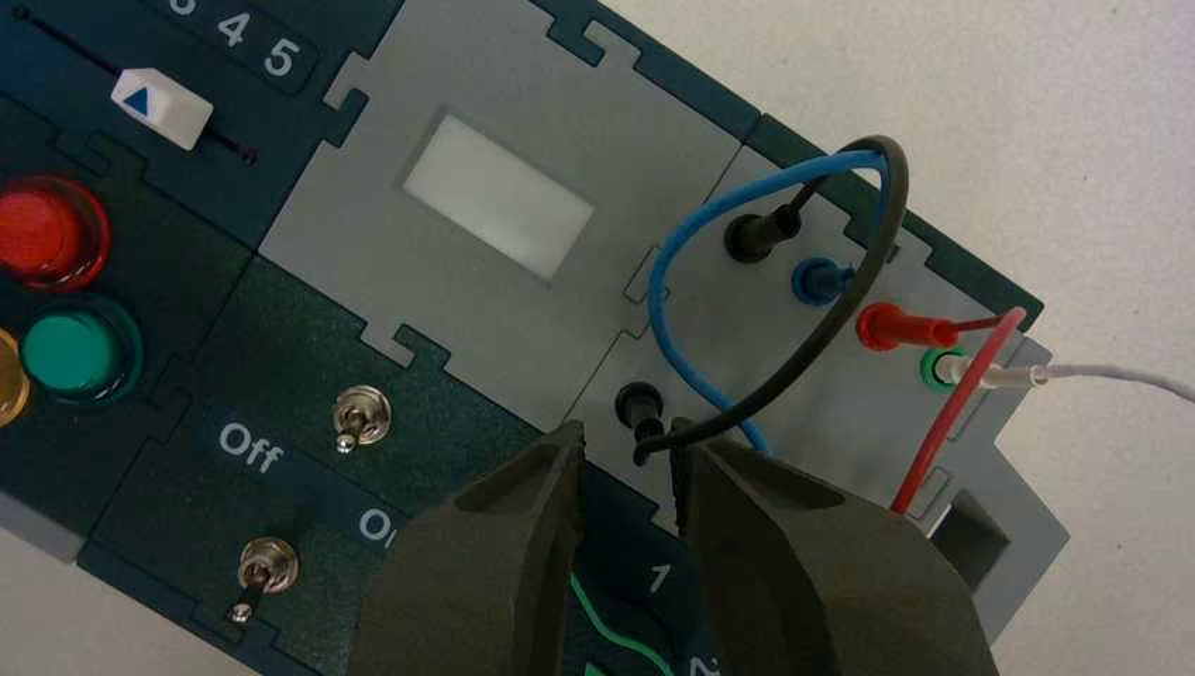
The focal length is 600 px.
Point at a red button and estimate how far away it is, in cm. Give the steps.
Pixel: (55, 238)
Opposite edges: (54, 178), (54, 290)
Size in the image = 290 - 178 = 112 px
True size ~ 3.1 cm
Distance from the camera = focal length * true size / size in the image = 600 * 3.1 / 112 = 16.6 cm
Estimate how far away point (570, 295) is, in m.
0.17
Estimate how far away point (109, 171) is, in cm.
16.6
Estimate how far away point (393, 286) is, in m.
0.17
